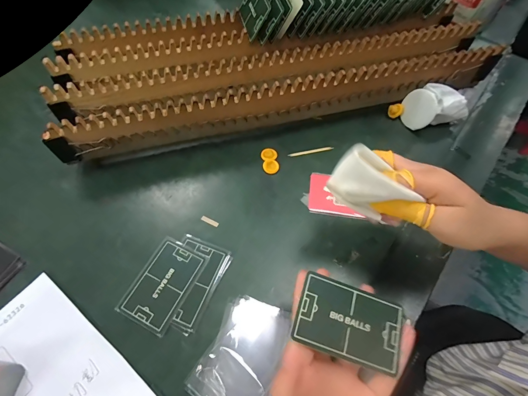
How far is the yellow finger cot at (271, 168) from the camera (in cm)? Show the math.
Endpoints: (262, 166), (279, 166)
Actual span: about 2.3 cm
Span in the image = 279 - 262 = 17 px
Focal length: about 290 px
Depth = focal length * actual span / span in the image = 290 * 2.3 / 17 = 39.2 cm
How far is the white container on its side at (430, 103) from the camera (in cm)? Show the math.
Endpoints: (399, 117), (467, 101)
Actual span: about 9.7 cm
Span in the image = sqrt((467 - 399)^2 + (117 - 101)^2) = 70 px
Depth = focal length * actual span / span in the image = 290 * 9.7 / 70 = 40.2 cm
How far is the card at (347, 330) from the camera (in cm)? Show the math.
Endpoints: (298, 305), (400, 341)
Actual span: about 8.4 cm
Span in the image = sqrt((400 - 298)^2 + (341 - 305)^2) = 108 px
Depth = focal length * actual span / span in the image = 290 * 8.4 / 108 = 22.6 cm
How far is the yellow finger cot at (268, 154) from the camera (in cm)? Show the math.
Endpoints: (260, 154), (277, 154)
Actual span: about 2.3 cm
Span in the image = 277 - 260 = 17 px
Depth = focal length * actual span / span in the image = 290 * 2.3 / 17 = 39.2 cm
